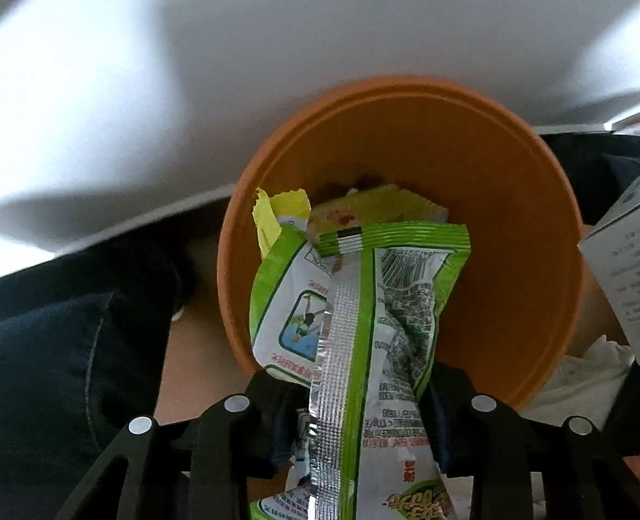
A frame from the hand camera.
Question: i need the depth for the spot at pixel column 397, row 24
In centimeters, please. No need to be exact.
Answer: Looks like 13 cm.

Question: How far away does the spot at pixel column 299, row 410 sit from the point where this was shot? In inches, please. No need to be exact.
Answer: I'd say 3 in.

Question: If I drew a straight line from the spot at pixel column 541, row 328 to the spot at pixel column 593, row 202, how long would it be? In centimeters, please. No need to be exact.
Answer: My estimate is 20 cm.

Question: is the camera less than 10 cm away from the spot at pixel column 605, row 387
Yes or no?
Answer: no

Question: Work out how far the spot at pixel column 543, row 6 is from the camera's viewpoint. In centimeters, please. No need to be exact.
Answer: Somewhere near 10 cm.

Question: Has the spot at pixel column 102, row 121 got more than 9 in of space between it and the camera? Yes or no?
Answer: no

